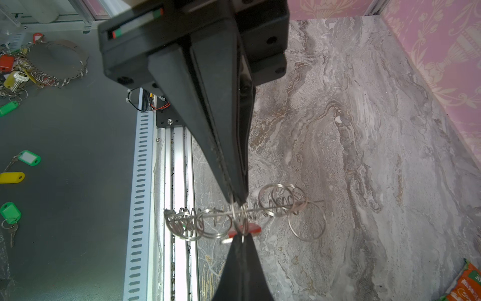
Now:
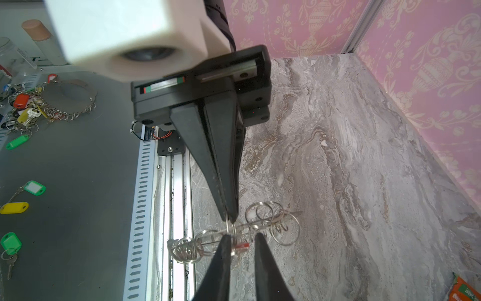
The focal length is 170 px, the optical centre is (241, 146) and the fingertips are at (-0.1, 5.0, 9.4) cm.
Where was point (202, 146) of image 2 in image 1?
[193, 106]
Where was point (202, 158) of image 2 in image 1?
[195, 124]
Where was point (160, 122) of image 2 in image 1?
[143, 81]
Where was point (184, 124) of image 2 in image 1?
[166, 77]
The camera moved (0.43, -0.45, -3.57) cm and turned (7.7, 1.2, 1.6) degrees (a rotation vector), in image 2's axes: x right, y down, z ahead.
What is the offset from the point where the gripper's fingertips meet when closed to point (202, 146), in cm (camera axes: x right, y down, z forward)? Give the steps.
Same point in image 1: (193, 106)
Lens distortion: small, but non-square pixels can throw off triangulation
Estimated depth ≈ 11.4 cm
Right of the camera = (x − centre x) × depth ÷ focal length = (202 − 241) × 11.4 ÷ 170 = -2.6 cm
Down from the camera = (y − centre y) × depth ÷ focal length = (146 − 146) × 11.4 ÷ 170 = 0.0 cm
Offset = (right, down, depth) − fingertips = (-2.6, 0.0, 11.4) − (-0.1, 5.0, 9.4) = (-2.5, -5.0, 2.0) cm
Between the fingers? no
